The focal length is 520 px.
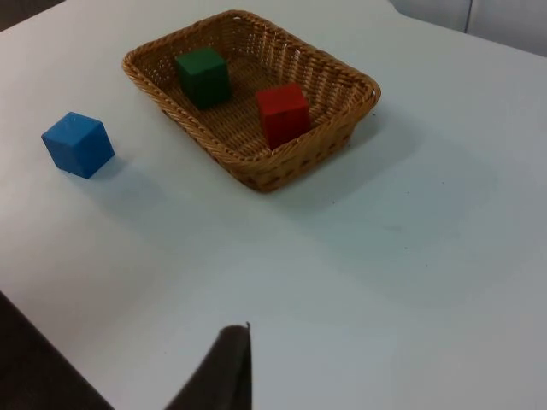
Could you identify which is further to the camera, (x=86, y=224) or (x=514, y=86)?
(x=514, y=86)

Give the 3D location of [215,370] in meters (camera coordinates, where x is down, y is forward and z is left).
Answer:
(0.027, 0.093, 0.010)

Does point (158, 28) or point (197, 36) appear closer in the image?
point (197, 36)

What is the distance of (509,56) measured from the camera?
70.3 centimetres

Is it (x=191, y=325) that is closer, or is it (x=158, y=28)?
(x=191, y=325)

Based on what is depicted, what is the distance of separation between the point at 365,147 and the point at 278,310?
0.784 ft

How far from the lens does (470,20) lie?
2.516 feet

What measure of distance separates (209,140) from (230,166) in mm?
37

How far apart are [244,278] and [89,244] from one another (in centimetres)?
16.9

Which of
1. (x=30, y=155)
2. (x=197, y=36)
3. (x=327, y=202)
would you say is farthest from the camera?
(x=197, y=36)

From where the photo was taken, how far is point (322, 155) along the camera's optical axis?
1.890ft

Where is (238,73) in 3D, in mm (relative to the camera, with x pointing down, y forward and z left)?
(-200, 712, 47)

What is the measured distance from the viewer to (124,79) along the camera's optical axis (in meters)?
0.74

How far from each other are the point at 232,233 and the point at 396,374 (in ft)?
0.69

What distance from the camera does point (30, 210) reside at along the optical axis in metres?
0.58

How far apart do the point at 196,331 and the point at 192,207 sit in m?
0.15

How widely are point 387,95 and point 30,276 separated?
1.528 feet

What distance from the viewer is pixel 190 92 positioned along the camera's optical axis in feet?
2.15

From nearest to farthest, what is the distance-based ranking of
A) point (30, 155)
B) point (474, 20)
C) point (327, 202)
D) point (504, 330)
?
point (504, 330), point (327, 202), point (30, 155), point (474, 20)

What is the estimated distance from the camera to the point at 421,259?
489mm

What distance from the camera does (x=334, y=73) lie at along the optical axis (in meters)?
0.61

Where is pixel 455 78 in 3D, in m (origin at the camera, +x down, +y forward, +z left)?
(-0.184, 0.681, -0.238)

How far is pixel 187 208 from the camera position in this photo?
56.0 cm
